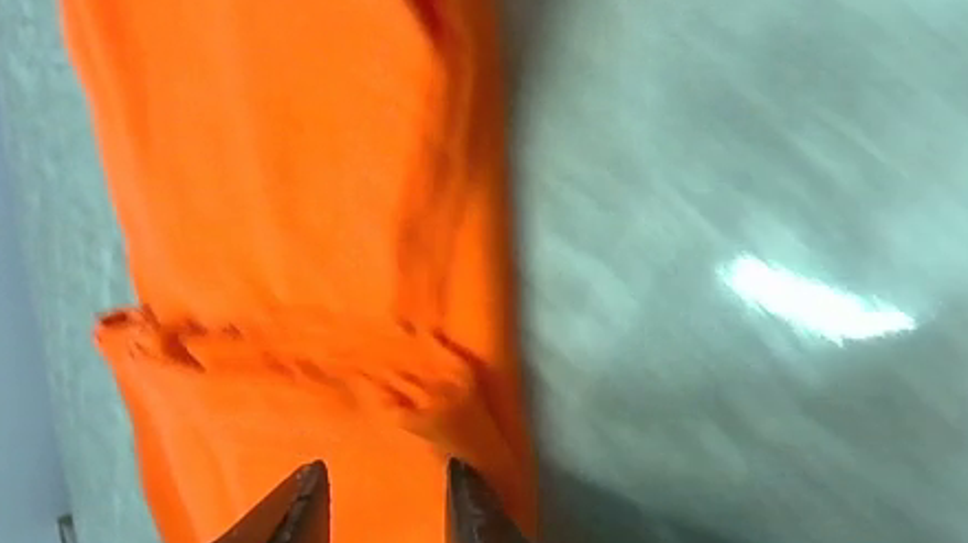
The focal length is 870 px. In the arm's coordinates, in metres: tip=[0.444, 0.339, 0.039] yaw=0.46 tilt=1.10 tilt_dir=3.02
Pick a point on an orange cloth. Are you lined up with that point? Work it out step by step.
Orange cloth: at (282, 42)
Going straight down, the gripper lands at: (432, 472)
Gap right in the picture ≈ -0.049 m
Gap up in the picture ≈ 0.072 m
Picture right, in the arm's axes = (cos(yaw), sin(yaw)) = (cos(0.46), sin(0.46)) = (0.896, 0.444)
Picture up, in the arm's axes = (-sin(yaw), cos(yaw)) = (-0.444, 0.896)
Move = gap right * picture right + gap up * picture up = -0.049 * (0.896, 0.444) + 0.072 * (-0.444, 0.896) = (-0.076, 0.043) m
New position = tip + move = (0.444, 0.339) + (-0.076, 0.043) = (0.368, 0.382) m
Distance to move = sqrt((-0.076)^2 + 0.043^2) = 0.087 m
Lined up (within 0.02 m)? 0.087 >= 0.02, so no
